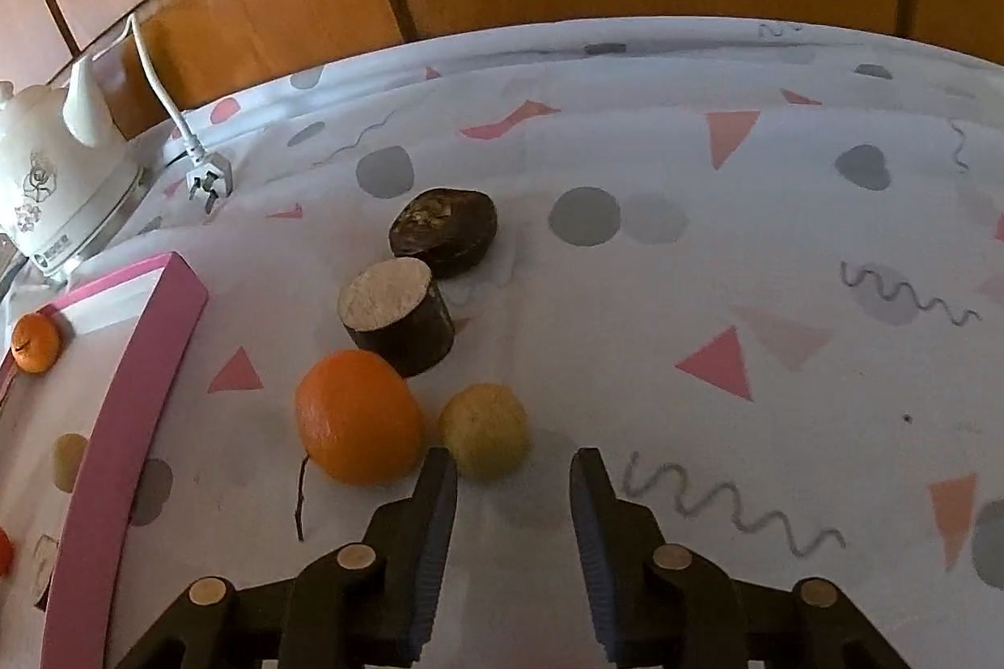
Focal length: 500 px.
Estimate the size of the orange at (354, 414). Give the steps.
True size ~ 4.0 cm
Endpoints: (326, 357), (388, 482)
Size in pixels = sqrt((388 - 326)**2 + (482 - 357)**2) = 140 px
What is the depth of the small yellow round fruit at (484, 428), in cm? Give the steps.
True size ~ 2.7 cm
Endpoints: (462, 389), (509, 472)
Size in pixels = sqrt((509 - 462)**2 + (472 - 389)**2) = 95 px
Depth = focal length * true size / size in pixels = 500 * 2.7 / 95 = 14.2 cm
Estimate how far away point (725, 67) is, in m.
0.259
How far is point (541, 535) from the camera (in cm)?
12.8
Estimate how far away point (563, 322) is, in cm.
17.3
